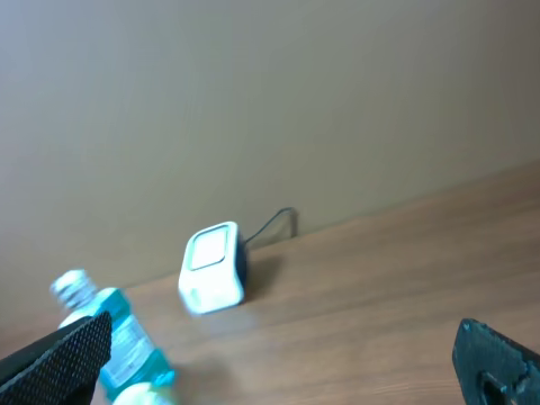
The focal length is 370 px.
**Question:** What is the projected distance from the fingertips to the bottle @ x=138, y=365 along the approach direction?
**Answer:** Roughly 0.230 meters.

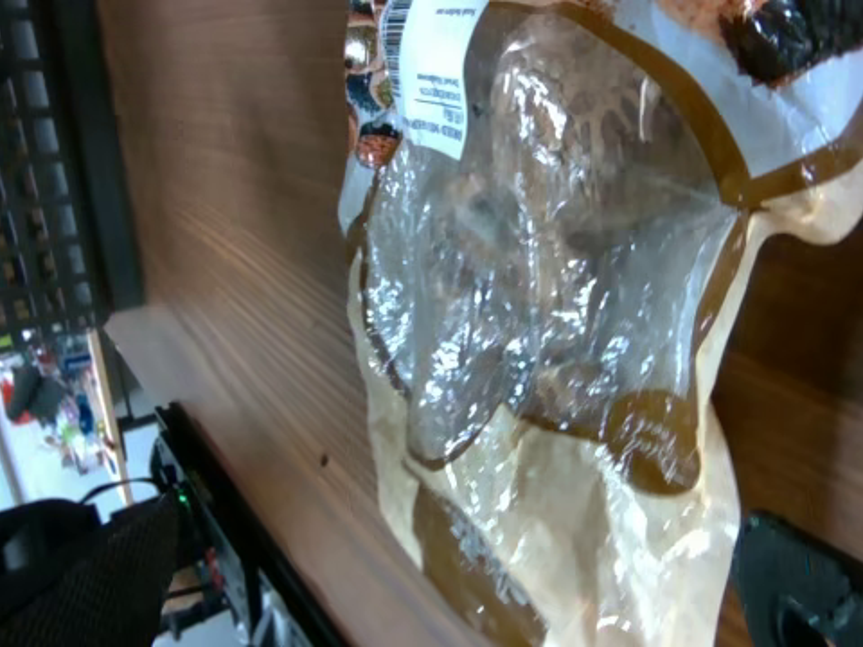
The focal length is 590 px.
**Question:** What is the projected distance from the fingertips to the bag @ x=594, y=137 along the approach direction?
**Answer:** Roughly 0.039 meters.

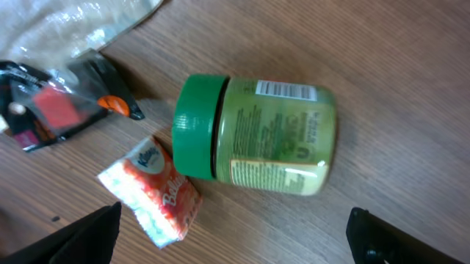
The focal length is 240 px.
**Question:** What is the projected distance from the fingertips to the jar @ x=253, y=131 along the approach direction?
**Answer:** Roughly 0.030 meters.

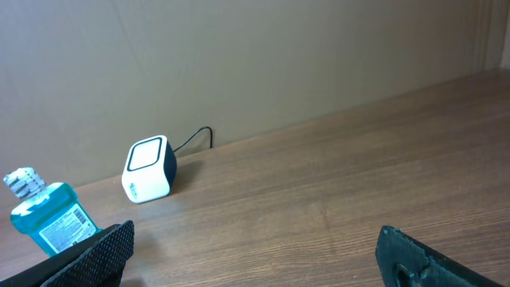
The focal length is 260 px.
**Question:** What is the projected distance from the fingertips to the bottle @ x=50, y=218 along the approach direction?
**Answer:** Roughly 0.198 meters.

